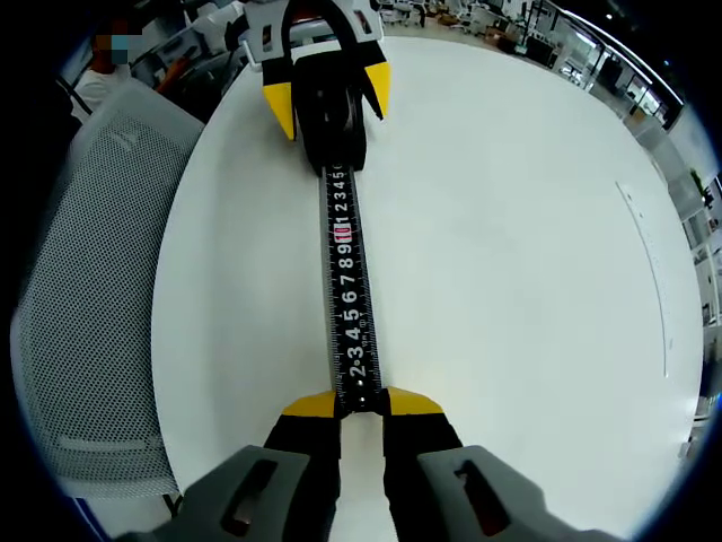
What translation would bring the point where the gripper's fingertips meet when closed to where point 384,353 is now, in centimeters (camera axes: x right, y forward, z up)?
(0.7, 0.7, 1.8)

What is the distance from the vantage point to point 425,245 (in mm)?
152

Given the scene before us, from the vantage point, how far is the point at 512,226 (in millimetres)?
155

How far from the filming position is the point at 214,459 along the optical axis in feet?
0.360

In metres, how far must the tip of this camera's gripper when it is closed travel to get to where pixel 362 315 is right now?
0.042

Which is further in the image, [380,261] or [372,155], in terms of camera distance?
[372,155]

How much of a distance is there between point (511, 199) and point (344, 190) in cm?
13.5

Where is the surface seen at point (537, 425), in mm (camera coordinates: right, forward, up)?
(121, 110, -102)

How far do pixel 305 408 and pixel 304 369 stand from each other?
0.050 metres

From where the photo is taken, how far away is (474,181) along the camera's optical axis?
168mm

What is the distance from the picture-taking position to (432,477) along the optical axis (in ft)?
0.142

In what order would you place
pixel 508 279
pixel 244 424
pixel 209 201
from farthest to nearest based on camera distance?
pixel 209 201, pixel 508 279, pixel 244 424

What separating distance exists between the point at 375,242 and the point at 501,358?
11.2cm

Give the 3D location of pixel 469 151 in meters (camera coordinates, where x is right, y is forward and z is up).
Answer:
(0.096, 0.179, 0.115)

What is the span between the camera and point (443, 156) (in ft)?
0.580

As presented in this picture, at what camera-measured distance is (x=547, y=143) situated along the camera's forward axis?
7.47 inches

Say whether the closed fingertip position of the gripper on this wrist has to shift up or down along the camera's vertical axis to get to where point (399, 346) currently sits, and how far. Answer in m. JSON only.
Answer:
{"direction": "up", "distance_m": 0.023}

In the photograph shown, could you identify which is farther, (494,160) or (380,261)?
(494,160)

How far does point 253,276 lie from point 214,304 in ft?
0.121

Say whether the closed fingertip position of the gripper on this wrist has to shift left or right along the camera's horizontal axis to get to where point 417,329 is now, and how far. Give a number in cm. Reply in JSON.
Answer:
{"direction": "right", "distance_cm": 2.8}

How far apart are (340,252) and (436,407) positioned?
98 millimetres

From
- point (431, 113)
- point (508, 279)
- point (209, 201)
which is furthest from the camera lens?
point (431, 113)

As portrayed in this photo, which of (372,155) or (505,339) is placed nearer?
(505,339)

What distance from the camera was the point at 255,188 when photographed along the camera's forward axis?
0.174m

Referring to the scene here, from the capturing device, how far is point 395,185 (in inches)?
6.59

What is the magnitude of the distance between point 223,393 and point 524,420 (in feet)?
0.664

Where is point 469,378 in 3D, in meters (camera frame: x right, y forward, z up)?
(0.064, 0.125, -0.060)
